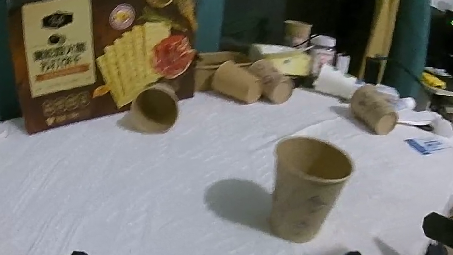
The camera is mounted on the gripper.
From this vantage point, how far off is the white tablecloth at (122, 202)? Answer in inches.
12.5 inches.
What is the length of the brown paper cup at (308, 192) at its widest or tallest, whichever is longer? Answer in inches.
4.1 inches.
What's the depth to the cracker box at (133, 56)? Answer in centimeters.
47.7 centimeters.
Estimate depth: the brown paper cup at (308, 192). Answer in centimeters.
24.0 centimeters.
